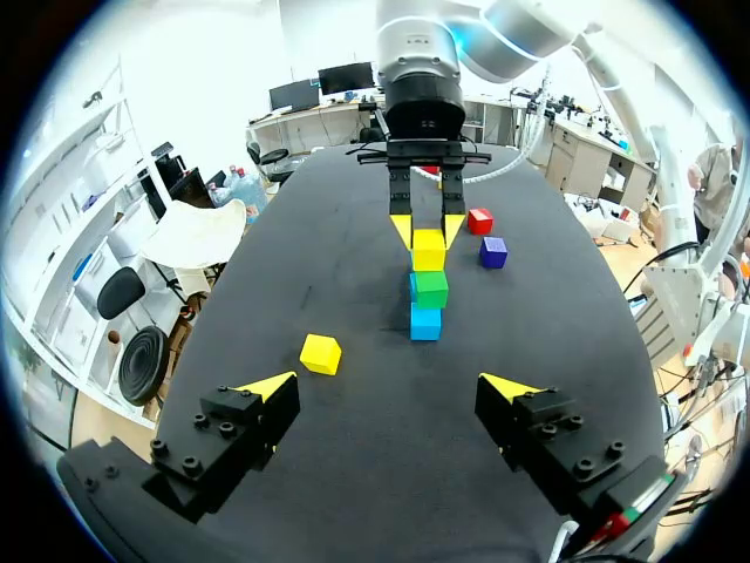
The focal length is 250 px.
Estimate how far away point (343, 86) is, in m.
2.127
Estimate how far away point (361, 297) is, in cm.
31.0
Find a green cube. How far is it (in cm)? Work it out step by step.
Pixel: (430, 282)
Edges: (431, 271), (432, 309)
Apparent size = √((432 − 431)² + (309 − 271)²) = 38 px
Real size ≈ 3.8 cm
Depth = focal length × real size / apparent size = 250 × 3.8 / 38 = 25.0 cm
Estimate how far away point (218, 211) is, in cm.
113.2
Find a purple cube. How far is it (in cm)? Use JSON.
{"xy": [493, 252], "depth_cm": 30.4}
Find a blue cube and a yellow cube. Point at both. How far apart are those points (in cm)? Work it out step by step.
Blue cube: pixel (425, 319), depth ≈ 24.6 cm
Yellow cube: pixel (428, 252), depth ≈ 23.0 cm
Gap in the image plane ≈ 6.5 cm
Depth gap = 24.6 − 23.0 = 1.6 cm
Total distance = √(gap in the image plane² + depth gap²) = √(6.5² + 1.6²) = 6.7 cm
